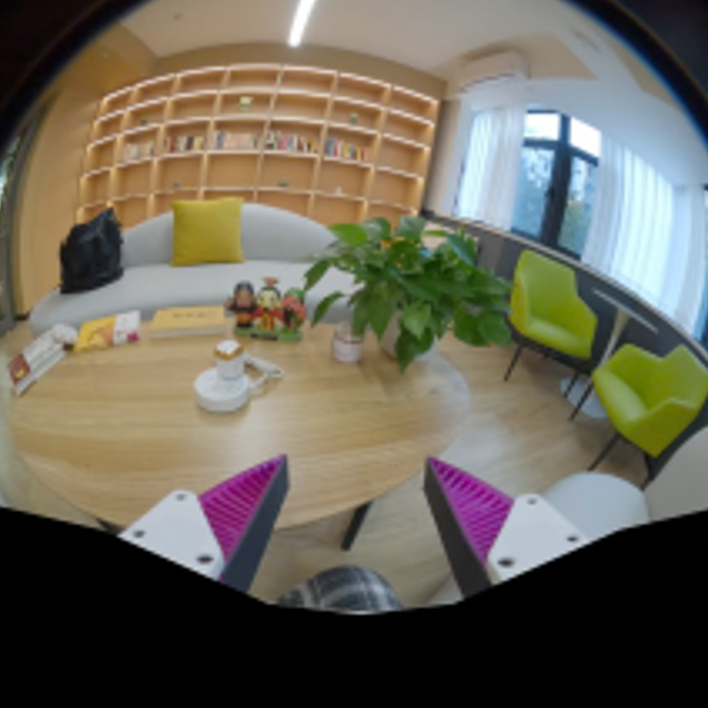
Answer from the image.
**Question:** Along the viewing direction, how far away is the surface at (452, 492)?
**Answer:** ~11 cm.

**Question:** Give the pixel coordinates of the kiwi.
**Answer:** Not found.

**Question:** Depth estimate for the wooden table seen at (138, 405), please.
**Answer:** ~41 cm.

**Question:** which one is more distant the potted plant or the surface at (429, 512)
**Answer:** The surface at (429, 512).

